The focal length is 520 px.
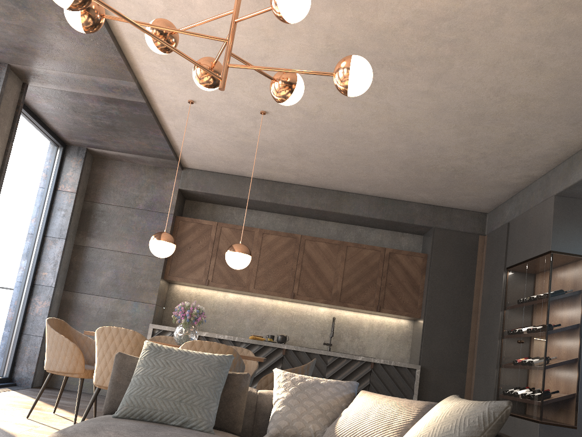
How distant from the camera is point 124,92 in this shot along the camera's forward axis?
16.4ft

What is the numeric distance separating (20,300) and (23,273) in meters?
0.32

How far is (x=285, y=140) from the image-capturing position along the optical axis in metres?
5.62

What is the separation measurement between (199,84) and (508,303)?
4.33m

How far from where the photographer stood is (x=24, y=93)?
5124 millimetres

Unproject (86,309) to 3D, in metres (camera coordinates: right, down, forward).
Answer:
(-2.59, 1.14, 6.45)

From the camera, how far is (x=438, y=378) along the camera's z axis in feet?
20.6

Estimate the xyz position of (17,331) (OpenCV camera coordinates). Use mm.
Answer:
(-3227, 1324, 5979)

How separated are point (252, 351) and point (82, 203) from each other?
2.95 meters

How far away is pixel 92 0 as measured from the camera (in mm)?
2140

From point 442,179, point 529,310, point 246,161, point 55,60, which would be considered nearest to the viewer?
point 55,60

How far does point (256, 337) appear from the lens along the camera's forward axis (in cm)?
648

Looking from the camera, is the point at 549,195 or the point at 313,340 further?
the point at 313,340

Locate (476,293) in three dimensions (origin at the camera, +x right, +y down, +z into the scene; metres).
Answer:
(2.38, 0.96, 6.57)

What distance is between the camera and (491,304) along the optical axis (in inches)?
241

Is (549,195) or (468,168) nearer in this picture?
(549,195)

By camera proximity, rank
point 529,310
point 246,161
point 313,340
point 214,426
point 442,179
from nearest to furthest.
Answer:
point 214,426 → point 529,310 → point 442,179 → point 246,161 → point 313,340

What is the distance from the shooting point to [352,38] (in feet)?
12.3

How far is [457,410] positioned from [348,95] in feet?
5.11

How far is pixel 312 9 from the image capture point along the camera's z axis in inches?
139

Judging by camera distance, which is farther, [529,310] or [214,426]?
[529,310]

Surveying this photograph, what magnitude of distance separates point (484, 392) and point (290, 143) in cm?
361

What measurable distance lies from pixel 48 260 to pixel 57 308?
24.3 inches
